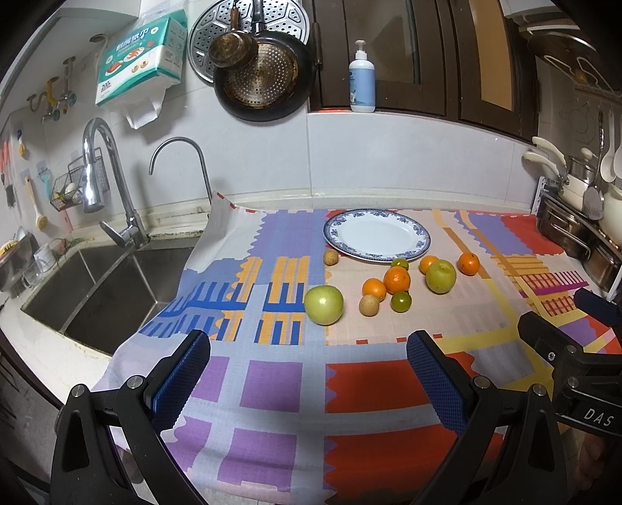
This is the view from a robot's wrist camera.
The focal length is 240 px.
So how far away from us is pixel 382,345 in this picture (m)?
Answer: approx. 0.263 m
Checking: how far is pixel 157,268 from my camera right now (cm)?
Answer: approx. 56.5 cm
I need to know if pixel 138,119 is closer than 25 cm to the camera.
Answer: nope
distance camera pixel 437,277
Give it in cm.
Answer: approx. 30.4 cm
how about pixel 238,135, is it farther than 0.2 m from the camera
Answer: yep
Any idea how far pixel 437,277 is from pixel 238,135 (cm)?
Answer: approx. 51.2 cm
